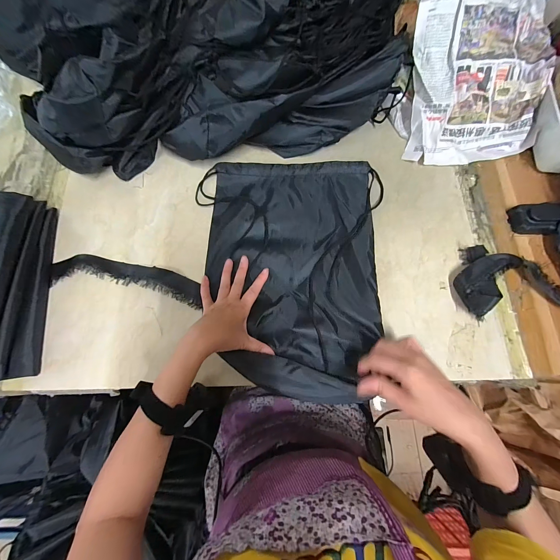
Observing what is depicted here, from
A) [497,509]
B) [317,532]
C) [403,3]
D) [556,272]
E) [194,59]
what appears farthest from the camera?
[403,3]

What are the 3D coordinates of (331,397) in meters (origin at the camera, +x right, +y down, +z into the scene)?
(0.071, 0.163, 0.354)

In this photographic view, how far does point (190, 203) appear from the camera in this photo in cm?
46.2

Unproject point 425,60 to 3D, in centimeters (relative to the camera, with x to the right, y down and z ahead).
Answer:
(25.0, -37.7, 44.0)

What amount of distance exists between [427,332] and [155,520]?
558mm

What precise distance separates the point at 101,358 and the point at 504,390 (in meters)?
0.635

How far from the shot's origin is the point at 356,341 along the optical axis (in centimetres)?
37.0

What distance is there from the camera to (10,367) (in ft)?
1.207

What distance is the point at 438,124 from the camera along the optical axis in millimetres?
460

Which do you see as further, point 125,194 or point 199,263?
point 125,194

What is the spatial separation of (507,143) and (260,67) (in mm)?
465

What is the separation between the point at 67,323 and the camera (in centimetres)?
41.2

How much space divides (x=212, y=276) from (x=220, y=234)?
0.074 meters

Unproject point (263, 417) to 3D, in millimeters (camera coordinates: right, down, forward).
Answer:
(-31, 260, 484)

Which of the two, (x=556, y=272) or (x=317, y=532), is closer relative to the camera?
(x=317, y=532)

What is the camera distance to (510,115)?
461 millimetres

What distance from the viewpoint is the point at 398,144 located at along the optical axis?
19.41 inches

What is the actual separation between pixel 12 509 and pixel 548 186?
1.623 metres

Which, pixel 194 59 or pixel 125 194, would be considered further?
pixel 125 194

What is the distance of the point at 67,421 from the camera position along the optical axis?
1.557ft

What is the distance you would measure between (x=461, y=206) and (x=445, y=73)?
0.226m

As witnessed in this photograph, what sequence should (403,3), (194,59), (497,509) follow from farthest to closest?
(403,3), (194,59), (497,509)

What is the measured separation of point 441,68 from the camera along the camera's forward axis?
1.431 feet
